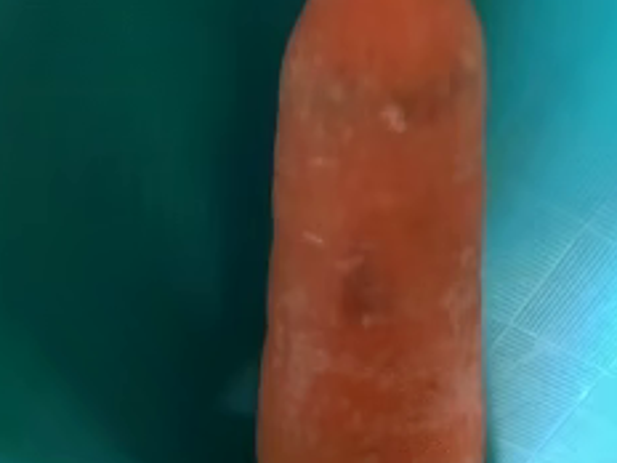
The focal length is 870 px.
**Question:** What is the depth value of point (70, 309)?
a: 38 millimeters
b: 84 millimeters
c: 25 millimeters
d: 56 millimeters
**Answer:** b

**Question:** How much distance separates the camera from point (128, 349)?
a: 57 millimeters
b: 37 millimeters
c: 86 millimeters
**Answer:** c

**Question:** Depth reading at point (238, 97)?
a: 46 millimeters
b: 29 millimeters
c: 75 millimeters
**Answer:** c

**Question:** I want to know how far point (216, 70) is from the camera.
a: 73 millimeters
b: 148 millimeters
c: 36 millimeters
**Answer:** a

